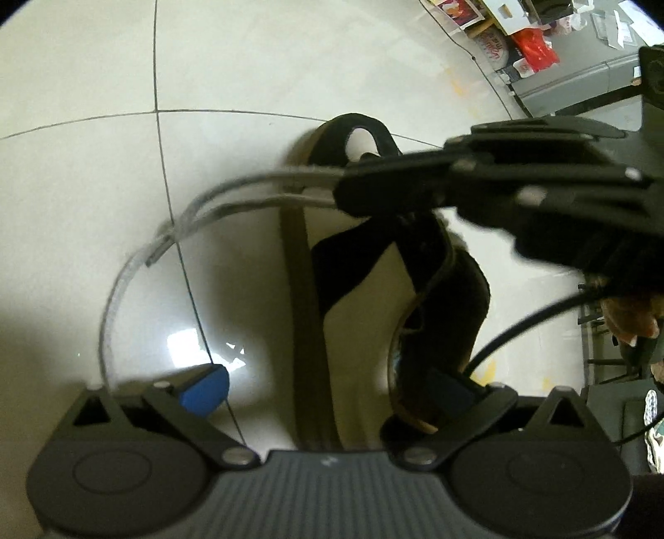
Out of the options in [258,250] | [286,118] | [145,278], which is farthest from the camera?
[286,118]

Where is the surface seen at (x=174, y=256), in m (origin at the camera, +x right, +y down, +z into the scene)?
(-0.081, -0.018, 0.148)

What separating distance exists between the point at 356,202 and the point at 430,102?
0.433m

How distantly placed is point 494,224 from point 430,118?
15.77 inches

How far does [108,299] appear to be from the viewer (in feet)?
0.400

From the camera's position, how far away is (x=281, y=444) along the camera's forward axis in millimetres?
165

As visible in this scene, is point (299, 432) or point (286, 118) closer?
point (299, 432)

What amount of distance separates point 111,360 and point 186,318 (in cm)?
4.6

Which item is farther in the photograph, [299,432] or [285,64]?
[285,64]

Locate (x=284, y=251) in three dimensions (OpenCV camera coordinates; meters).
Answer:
(-0.028, -0.025, 0.191)

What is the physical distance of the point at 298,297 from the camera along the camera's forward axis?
0.177 meters

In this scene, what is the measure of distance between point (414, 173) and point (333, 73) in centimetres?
25.6

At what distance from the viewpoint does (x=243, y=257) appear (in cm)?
17.3

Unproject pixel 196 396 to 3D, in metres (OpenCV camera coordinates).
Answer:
(-0.051, 0.040, 0.108)

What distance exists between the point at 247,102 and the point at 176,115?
0.058 meters

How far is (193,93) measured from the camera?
6.51 inches

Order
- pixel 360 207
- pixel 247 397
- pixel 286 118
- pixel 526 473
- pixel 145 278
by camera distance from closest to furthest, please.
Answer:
1. pixel 526 473
2. pixel 360 207
3. pixel 145 278
4. pixel 247 397
5. pixel 286 118

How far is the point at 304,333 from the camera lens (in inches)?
6.71

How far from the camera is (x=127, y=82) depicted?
0.134 metres

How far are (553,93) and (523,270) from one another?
6.227 ft

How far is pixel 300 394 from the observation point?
17.1 cm

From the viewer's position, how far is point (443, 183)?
0.286ft

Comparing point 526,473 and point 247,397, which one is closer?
point 526,473
